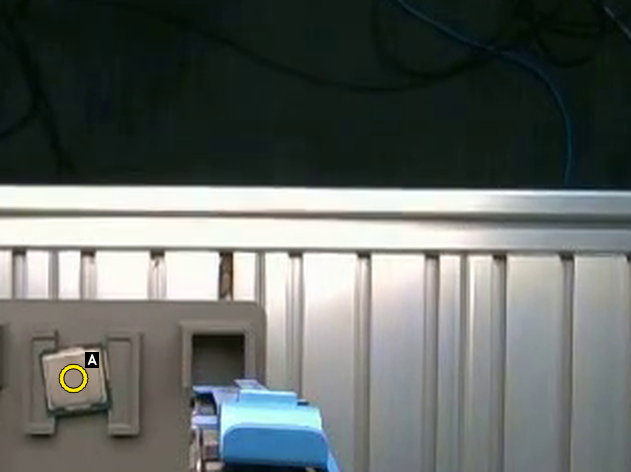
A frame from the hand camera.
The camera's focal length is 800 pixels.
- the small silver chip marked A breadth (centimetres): 3.4
